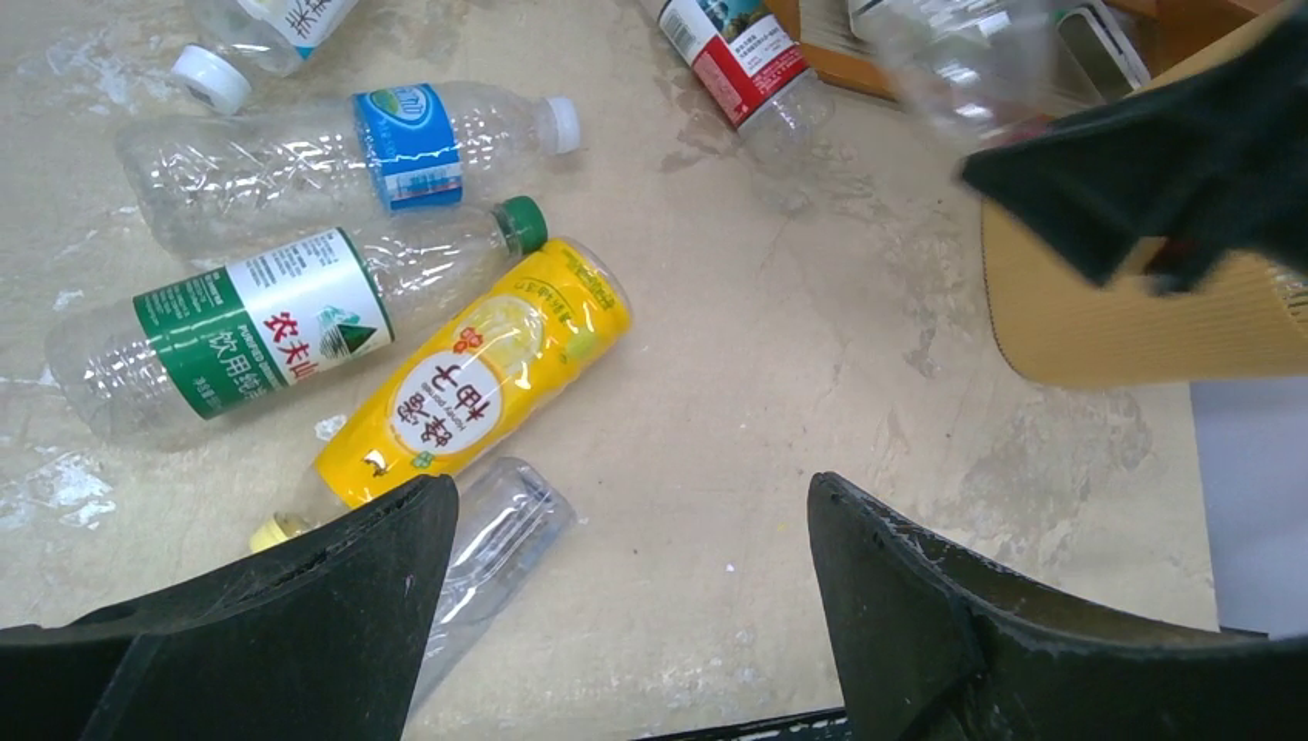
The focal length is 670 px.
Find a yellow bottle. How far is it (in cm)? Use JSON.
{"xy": [515, 348], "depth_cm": 33.2}
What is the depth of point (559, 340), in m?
0.341
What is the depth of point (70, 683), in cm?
5.1
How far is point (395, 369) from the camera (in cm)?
36.9
